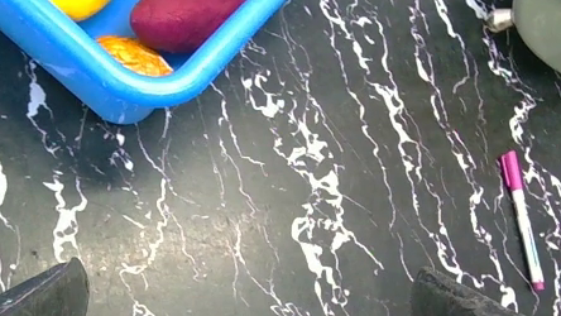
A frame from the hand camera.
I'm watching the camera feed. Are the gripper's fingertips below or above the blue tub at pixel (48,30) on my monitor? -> below
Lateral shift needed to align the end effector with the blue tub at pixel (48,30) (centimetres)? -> 11.1cm left
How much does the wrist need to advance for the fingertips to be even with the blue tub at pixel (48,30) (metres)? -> 0.183m
